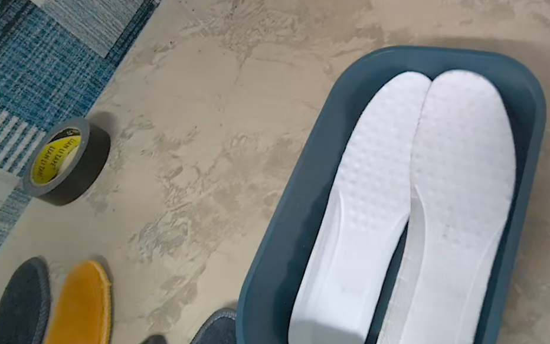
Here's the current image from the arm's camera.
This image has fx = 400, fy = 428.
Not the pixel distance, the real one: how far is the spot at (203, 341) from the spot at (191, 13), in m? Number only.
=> 0.454
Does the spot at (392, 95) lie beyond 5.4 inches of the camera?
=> yes
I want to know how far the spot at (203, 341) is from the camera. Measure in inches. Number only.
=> 14.5
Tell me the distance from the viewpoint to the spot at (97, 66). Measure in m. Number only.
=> 0.738
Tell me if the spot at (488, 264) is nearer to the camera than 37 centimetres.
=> yes
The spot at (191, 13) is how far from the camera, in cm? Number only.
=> 63.7
